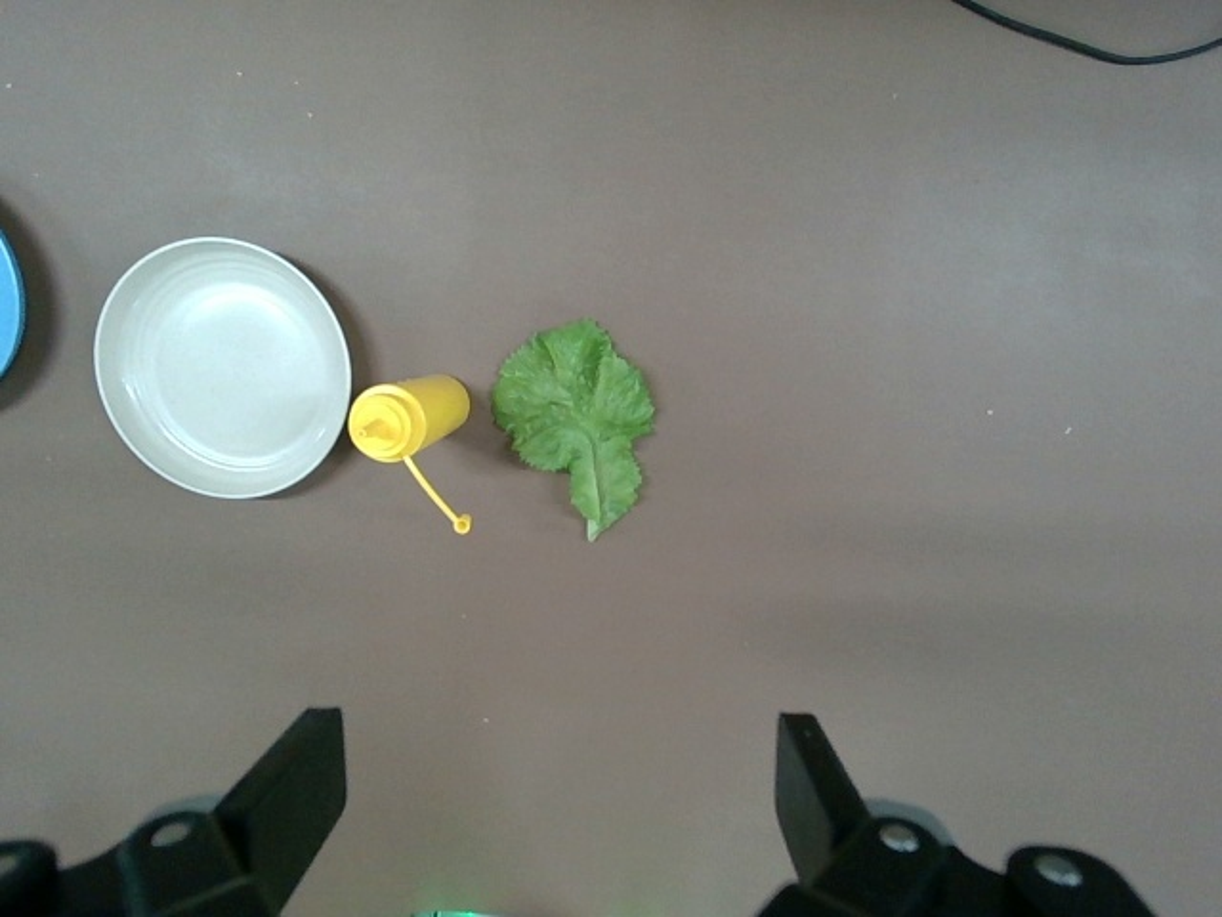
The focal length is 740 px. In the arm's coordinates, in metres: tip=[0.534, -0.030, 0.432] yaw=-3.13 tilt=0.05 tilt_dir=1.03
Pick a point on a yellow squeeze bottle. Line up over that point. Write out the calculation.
Yellow squeeze bottle: pixel (396, 419)
Where the gripper would land: (610, 454)
Gap right in the image ≈ -0.123 m
Gap up in the image ≈ 0.042 m
Image right, in the arm's axes = (cos(yaw), sin(yaw)) = (cos(-3.13), sin(-3.13)) = (-1.000, -0.012)
Image up, in the arm's axes = (-sin(yaw), cos(yaw)) = (0.012, -1.000)
Move = gap right × image right + gap up × image up = -0.123 × (-1.000, -0.012) + 0.042 × (0.012, -1.000) = (0.124, -0.041) m
Target = tip + move = (0.534, -0.030) + (0.124, -0.041) = (0.658, -0.071) m
Distance to move = √(0.124² + (-0.041)²) = 0.131 m
Lined up to begin with (within 0.02 m)? 0.131 ≥ 0.02, so no
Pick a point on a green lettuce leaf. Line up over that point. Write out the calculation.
Green lettuce leaf: pixel (569, 402)
Where the gripper would land: (610, 454)
Gap right in the image ≈ -0.031 m
Gap up in the image ≈ 0.040 m
Image right, in the arm's axes = (cos(yaw), sin(yaw)) = (cos(-3.13), sin(-3.13)) = (-1.000, -0.012)
Image up, in the arm's axes = (-sin(yaw), cos(yaw)) = (0.012, -1.000)
Move = gap right × image right + gap up × image up = -0.031 × (-1.000, -0.012) + 0.040 × (0.012, -1.000) = (0.031, -0.040) m
Target = tip + move = (0.534, -0.030) + (0.031, -0.040) = (0.565, -0.070) m
Distance to move = √(0.031² + (-0.040)²) = 0.051 m
Lined up to begin with (within 0.02 m)? 0.051 ≥ 0.02, so no
